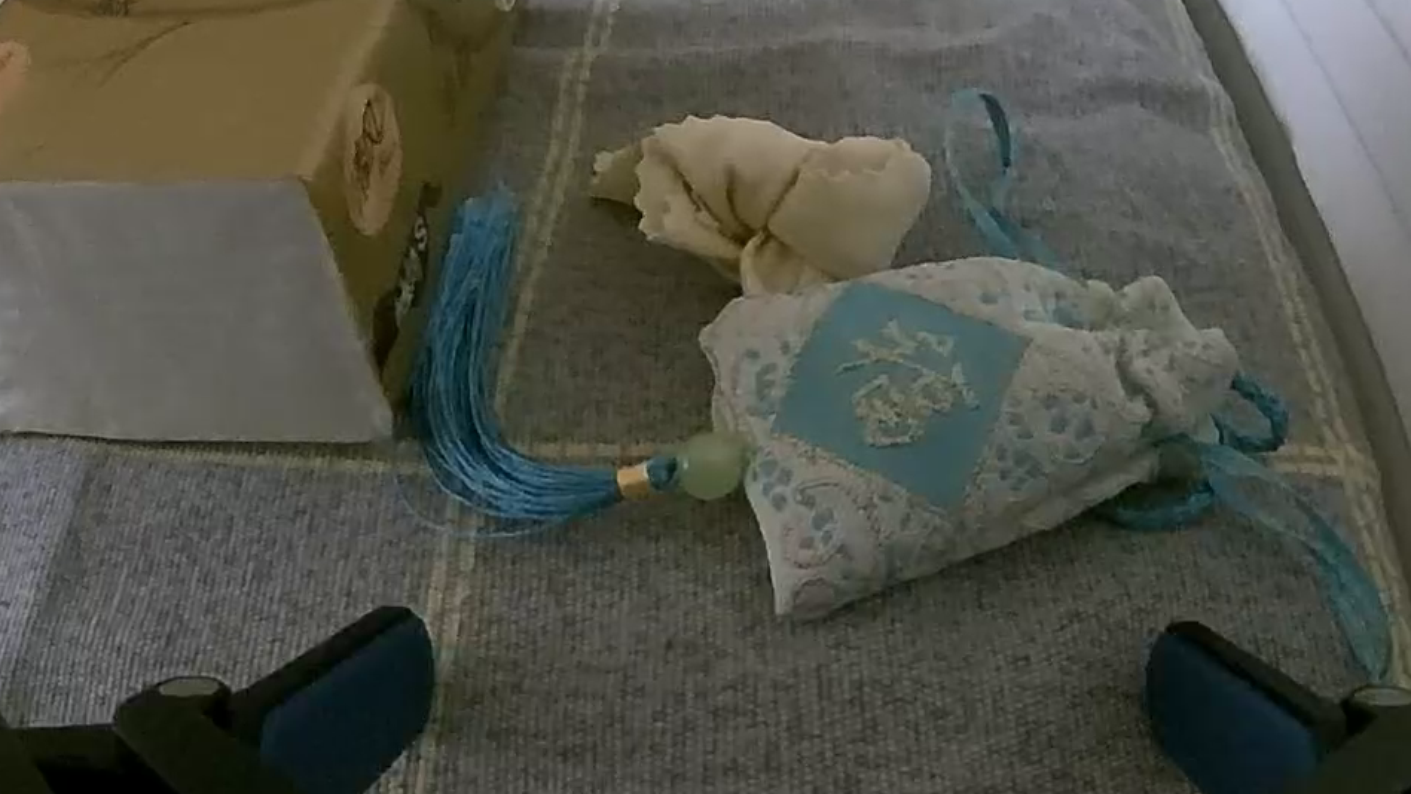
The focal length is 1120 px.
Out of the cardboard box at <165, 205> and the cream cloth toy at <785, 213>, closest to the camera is the cardboard box.
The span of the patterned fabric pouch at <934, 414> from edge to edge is 1.7 inches.
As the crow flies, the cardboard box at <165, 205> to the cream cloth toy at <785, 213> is 3.7 inches.
